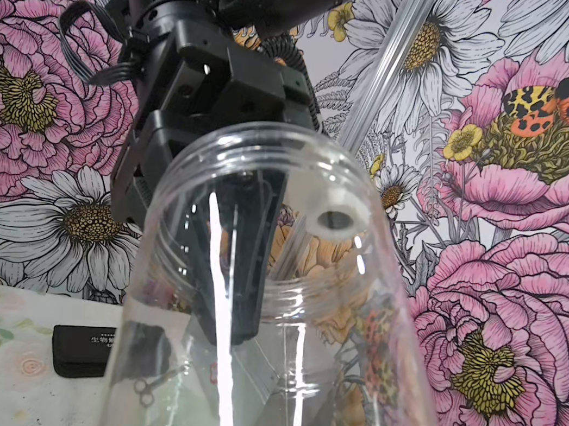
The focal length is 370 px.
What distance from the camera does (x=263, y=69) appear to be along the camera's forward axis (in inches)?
6.84

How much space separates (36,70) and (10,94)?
5.4 cm

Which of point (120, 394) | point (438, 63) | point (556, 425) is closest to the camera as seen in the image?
point (120, 394)

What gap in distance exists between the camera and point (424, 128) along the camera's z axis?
27.22 inches

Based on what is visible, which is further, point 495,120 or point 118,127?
point 118,127

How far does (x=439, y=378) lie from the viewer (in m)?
0.525

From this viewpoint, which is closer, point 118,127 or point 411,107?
point 118,127

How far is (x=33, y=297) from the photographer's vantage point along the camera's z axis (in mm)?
615

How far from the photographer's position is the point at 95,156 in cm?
64.5

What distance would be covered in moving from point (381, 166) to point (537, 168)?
0.929 feet

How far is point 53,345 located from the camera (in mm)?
528

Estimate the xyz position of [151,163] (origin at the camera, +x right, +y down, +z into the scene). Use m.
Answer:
(-0.056, -0.019, 0.154)

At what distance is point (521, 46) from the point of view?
0.586 meters

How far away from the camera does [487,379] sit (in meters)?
0.475

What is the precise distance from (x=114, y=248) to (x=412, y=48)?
71.2 centimetres

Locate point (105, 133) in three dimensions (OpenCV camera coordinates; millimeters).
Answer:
(-314, -127, 639)

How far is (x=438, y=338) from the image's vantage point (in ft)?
1.793

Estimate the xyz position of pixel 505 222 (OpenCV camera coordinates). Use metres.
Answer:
(0.306, 0.014, 0.520)

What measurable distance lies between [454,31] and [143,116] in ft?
2.316

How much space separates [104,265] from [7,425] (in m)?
0.338

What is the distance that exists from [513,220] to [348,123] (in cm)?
39.6

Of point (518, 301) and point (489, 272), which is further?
point (489, 272)

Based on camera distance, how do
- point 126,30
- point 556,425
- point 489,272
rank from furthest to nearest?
point 489,272 → point 556,425 → point 126,30
